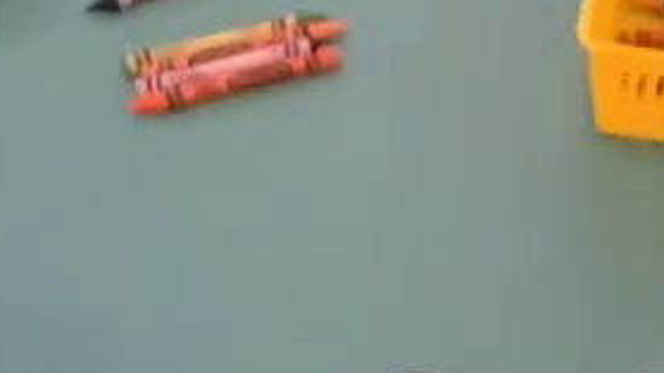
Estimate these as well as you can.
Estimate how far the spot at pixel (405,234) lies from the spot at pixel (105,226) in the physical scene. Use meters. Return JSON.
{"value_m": 0.120}
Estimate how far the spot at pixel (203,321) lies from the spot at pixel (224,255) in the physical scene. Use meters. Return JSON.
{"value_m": 0.029}
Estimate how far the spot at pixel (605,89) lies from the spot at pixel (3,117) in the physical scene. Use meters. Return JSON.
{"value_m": 0.259}
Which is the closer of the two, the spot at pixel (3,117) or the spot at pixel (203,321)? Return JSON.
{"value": "spot at pixel (203,321)"}
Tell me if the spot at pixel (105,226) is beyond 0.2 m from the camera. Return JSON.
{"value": true}
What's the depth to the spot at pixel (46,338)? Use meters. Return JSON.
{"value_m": 0.301}
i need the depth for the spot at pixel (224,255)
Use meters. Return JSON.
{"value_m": 0.312}
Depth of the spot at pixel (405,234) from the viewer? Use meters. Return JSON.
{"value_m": 0.307}
